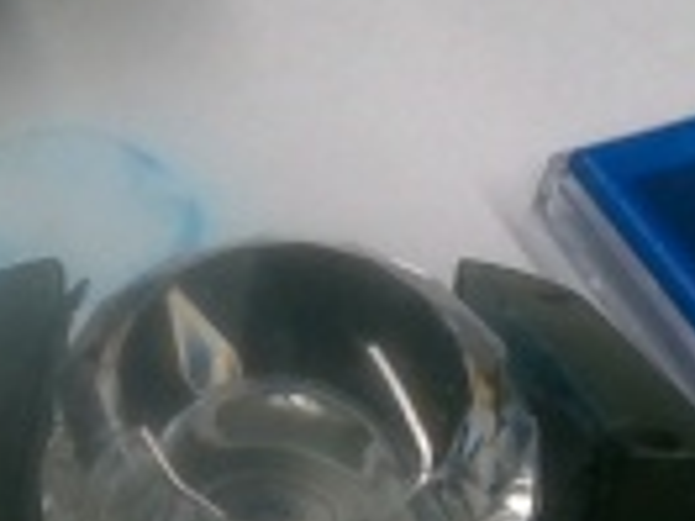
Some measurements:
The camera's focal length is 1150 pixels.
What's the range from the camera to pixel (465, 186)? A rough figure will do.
About 23 cm.
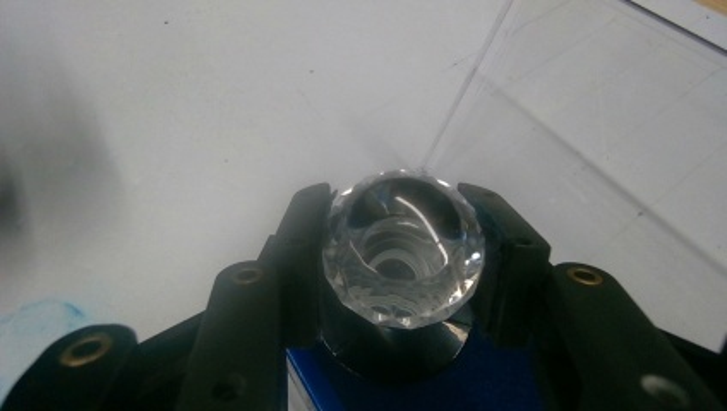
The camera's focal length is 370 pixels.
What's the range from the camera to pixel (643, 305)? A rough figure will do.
About 14 cm.
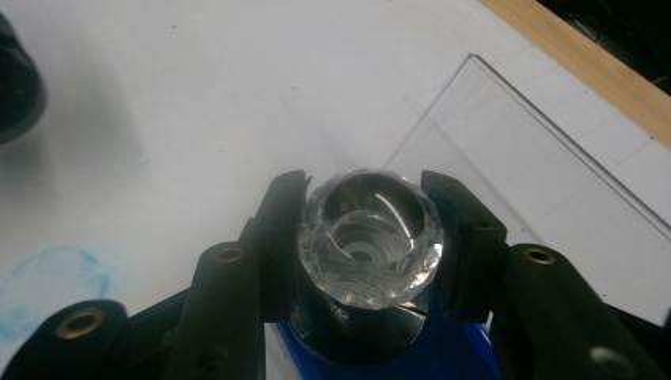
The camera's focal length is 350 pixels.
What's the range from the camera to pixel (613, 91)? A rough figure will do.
About 31 cm.
